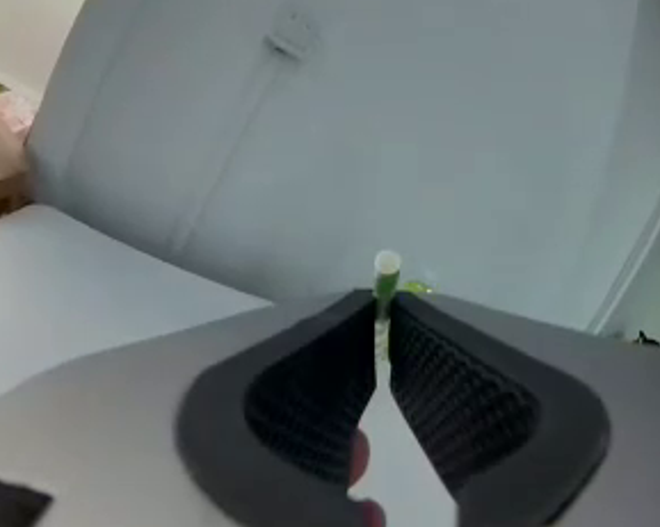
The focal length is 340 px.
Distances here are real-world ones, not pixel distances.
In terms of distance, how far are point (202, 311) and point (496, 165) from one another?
0.783 metres

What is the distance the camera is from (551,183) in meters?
0.952

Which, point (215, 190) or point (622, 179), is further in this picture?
point (622, 179)

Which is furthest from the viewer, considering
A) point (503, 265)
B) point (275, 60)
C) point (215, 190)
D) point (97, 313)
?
point (503, 265)

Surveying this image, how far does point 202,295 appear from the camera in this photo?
647 mm

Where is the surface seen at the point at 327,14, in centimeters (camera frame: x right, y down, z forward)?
(-1.7, -46.1, 53.5)

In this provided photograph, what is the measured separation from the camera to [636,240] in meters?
1.406

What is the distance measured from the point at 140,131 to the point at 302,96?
318mm

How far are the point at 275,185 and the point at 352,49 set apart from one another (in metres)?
0.328

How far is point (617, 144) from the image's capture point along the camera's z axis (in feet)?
3.194

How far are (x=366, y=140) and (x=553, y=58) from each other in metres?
0.604

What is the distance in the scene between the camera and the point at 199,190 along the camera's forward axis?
68.1 cm

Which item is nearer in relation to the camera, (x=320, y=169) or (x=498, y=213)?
(x=320, y=169)

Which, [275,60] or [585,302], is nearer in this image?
[275,60]

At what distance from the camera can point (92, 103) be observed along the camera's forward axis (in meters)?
0.527

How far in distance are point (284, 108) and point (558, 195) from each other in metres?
0.934

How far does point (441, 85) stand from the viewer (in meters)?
0.674

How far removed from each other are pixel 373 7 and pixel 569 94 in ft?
2.257

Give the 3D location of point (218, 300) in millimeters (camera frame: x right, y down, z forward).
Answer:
(-204, 72, 660)

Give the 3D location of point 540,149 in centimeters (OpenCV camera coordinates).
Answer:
(61.8, -30.1, 86.1)

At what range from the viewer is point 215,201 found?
704mm

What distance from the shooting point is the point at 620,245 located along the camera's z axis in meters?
1.348

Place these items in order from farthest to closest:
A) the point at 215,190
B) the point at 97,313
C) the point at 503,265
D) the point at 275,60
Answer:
the point at 503,265 → the point at 215,190 → the point at 275,60 → the point at 97,313
